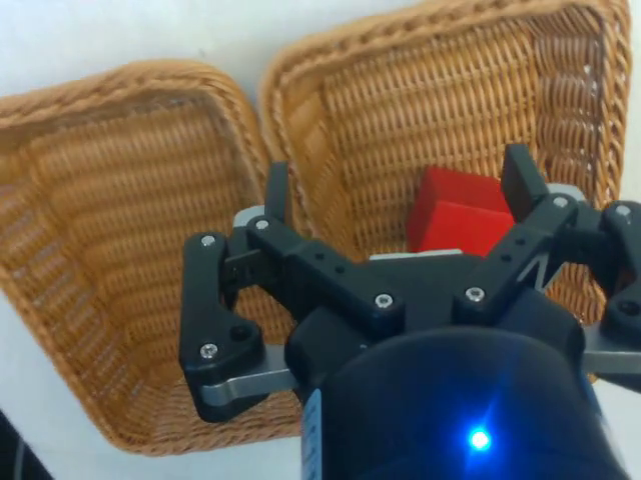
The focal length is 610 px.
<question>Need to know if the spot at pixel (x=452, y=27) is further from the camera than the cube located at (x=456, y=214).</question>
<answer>No.</answer>
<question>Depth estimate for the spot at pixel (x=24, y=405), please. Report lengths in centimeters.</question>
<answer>It's roughly 56.1 cm from the lens.</answer>
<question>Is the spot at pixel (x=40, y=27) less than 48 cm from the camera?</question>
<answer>Yes.</answer>
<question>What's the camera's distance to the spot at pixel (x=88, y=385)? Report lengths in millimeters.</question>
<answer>Looks like 462 mm.</answer>
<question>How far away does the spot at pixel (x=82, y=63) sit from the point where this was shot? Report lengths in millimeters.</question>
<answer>The camera is 378 mm from the spot at pixel (x=82, y=63).</answer>
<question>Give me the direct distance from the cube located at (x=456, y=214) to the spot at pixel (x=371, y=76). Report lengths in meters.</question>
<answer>The distance is about 0.097 m.</answer>
